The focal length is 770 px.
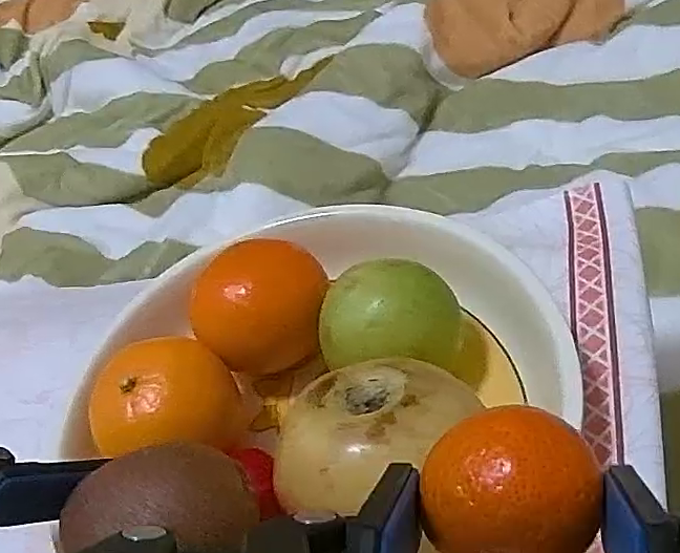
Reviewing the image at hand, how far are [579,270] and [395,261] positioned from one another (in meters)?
0.089

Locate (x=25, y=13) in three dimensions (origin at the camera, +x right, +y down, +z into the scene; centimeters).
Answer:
(-49.9, -39.7, 109.4)

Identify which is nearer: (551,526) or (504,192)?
(551,526)

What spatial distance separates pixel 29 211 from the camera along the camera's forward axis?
2.669 feet

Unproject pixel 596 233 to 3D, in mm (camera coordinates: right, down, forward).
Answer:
(113, -20, 334)

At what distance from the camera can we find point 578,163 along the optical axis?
0.640 meters

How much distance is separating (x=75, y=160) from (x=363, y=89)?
33.8 cm

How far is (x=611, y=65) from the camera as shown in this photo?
0.722 meters

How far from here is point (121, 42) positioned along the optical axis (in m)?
1.040

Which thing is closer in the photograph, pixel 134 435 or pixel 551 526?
pixel 551 526

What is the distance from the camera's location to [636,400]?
0.862 ft

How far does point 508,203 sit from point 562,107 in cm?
17.3

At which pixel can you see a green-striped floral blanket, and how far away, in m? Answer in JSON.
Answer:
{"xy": [494, 92], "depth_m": 0.749}

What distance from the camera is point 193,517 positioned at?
20.8 centimetres

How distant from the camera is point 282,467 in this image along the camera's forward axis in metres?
0.230

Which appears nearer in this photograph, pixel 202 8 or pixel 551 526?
pixel 551 526

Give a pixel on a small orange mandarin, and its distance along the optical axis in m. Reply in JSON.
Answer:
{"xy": [510, 507], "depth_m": 0.124}

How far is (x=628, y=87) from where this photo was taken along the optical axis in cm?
69.1

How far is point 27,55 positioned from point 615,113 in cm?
80.7

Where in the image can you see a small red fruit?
[255,469]
